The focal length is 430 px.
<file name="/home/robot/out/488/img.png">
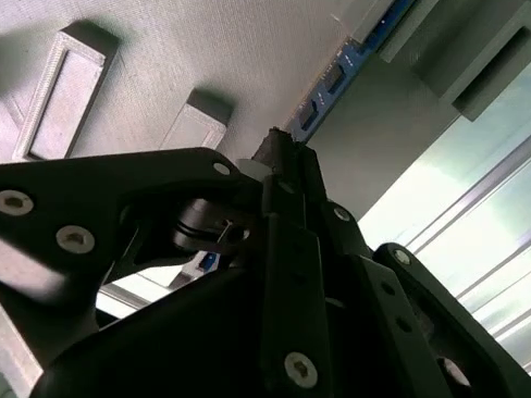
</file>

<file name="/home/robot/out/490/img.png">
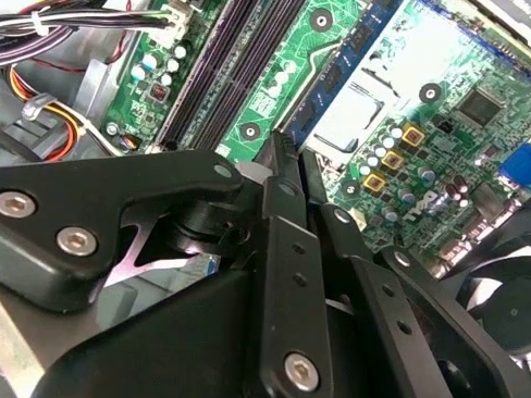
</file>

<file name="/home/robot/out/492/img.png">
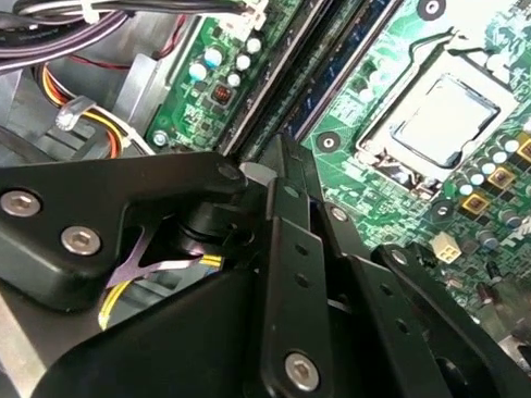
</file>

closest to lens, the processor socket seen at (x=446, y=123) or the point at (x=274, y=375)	The point at (x=274, y=375).
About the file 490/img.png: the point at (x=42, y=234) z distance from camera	7.0 centimetres.
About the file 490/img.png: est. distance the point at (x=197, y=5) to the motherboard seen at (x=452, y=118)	15.7 centimetres.
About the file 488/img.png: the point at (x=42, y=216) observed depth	7.5 centimetres.
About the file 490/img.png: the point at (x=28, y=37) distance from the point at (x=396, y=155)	20.2 centimetres.
